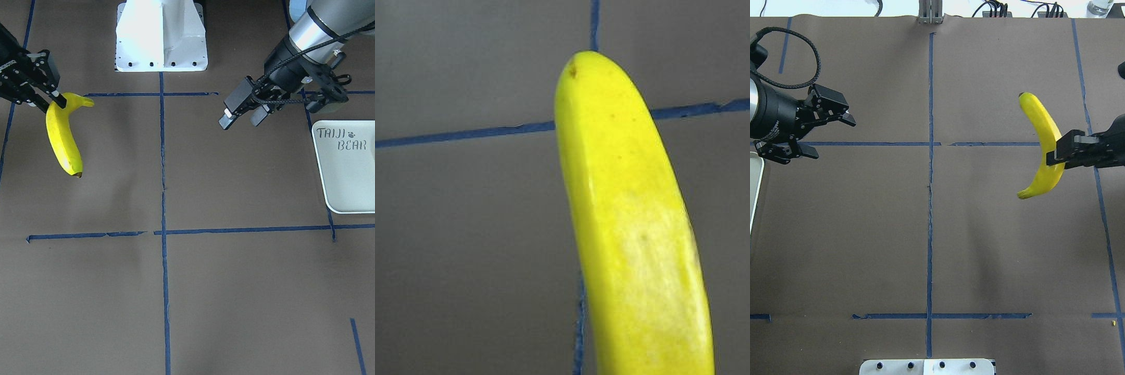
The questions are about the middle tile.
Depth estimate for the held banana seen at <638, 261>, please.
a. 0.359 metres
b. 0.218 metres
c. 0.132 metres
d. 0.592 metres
c.
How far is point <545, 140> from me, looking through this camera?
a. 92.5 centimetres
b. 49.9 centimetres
b.
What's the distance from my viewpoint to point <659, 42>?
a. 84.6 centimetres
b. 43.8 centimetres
b.
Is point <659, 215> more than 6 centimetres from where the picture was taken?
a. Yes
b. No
a.
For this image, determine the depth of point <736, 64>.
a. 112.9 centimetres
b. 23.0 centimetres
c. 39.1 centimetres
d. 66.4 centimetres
c.
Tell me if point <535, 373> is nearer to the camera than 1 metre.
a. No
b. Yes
b.
